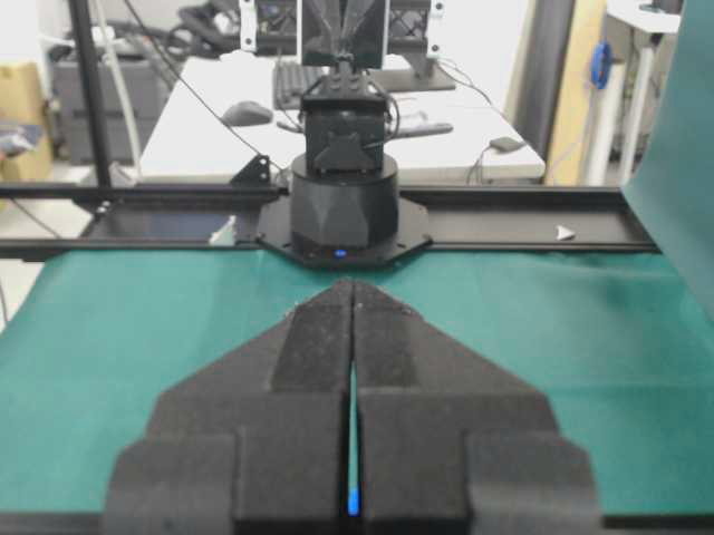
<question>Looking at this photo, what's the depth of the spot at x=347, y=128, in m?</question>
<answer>0.725</answer>
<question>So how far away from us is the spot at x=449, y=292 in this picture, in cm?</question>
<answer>73.9</answer>
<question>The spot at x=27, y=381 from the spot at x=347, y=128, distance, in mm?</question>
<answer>375</answer>
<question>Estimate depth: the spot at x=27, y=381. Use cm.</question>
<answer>59.9</answer>
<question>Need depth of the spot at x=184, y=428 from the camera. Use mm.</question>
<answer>85</answer>
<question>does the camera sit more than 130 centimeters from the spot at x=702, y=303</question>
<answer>no</answer>
